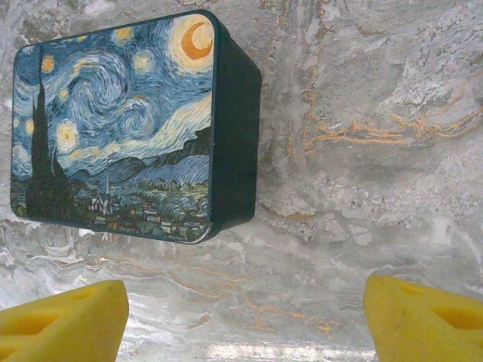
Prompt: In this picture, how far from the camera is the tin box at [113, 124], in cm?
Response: ~18.2 centimeters

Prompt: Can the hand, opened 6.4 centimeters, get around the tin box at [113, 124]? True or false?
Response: false

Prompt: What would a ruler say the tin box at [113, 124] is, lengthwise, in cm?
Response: ~18.5 centimeters

